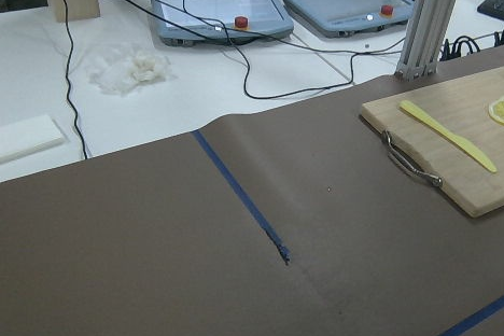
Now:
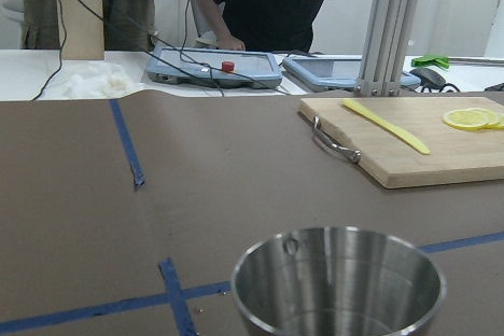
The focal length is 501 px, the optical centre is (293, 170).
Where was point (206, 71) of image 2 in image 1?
[220, 30]
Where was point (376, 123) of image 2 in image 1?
[440, 134]
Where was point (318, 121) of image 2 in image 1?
[390, 138]
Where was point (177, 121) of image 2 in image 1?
[266, 154]
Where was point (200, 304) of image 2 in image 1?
out of view
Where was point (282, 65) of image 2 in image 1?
[283, 0]
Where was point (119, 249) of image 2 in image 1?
out of view
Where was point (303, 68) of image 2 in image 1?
[307, 6]
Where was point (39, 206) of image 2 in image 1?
[224, 300]
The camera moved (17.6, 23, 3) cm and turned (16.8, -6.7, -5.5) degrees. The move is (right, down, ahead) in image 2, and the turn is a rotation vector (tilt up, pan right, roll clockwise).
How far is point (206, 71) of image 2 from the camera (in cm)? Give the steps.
In image 1: (220, 30)
Lens distortion: small
With the camera's turn undone = (220, 30) rotated by (-16.8, 6.7, 5.5) degrees = (287, 178)
Parallax in y = 178 - 71 = 107 px
Pixels from centre = 178 - 170 = 8 px
Depth = (focal length * move down - pixels from centre * move ahead) / parallax = (501 * 23 - 8 * 3) / 107 = (11523 - 24) / 107 = 11499 / 107 = 107.5 cm
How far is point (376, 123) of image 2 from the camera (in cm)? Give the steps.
In image 1: (440, 134)
Lens distortion: small
With the camera's turn undone = (440, 134) rotated by (-16.8, 6.7, 5.5) degrees = (507, 303)
Parallax in y = 303 - 123 = 180 px
Pixels from centre = 303 - 170 = 133 px
Depth = (focal length * move down - pixels from centre * move ahead) / parallax = (501 * 23 - 133 * 3) / 180 = (11523 - 399) / 180 = 11124 / 180 = 61.8 cm
